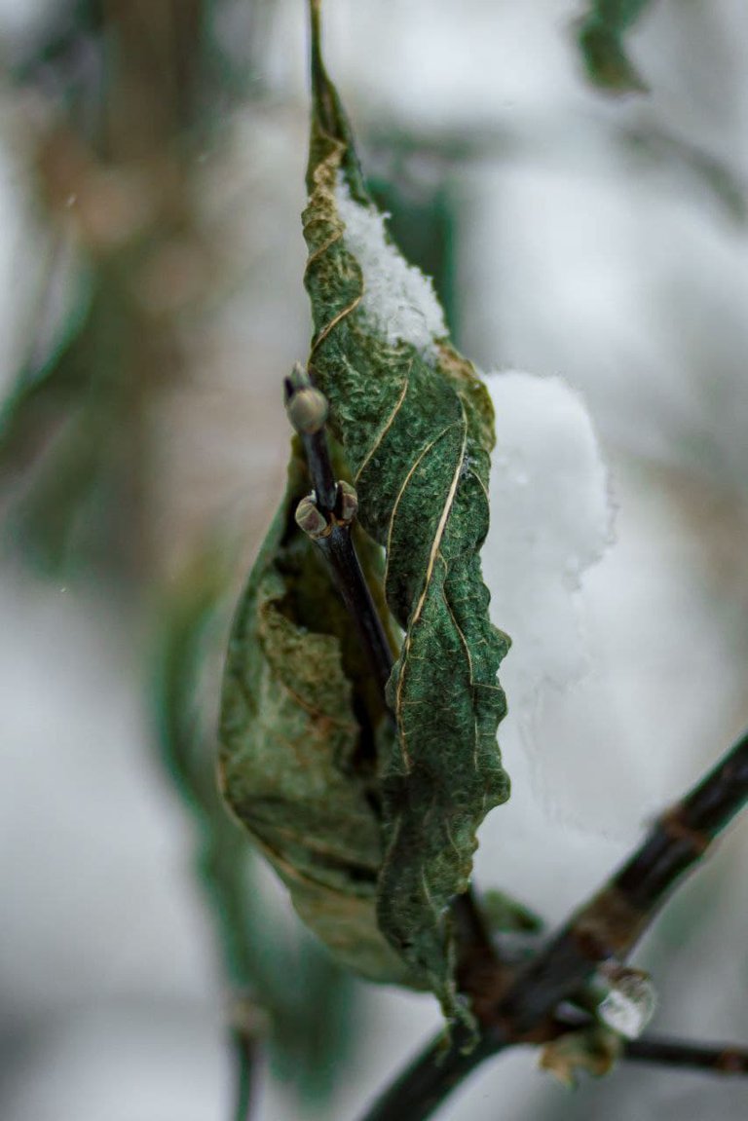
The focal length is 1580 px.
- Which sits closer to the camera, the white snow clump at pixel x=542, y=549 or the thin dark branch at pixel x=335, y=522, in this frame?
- The thin dark branch, it seems.
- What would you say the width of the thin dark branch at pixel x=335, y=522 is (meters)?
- About 0.003 m, judging by the image.
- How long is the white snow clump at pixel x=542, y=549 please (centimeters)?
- Estimated 3.5 cm.
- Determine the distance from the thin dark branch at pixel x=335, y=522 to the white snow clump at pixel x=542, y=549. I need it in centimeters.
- Somewhere around 2.7 cm.
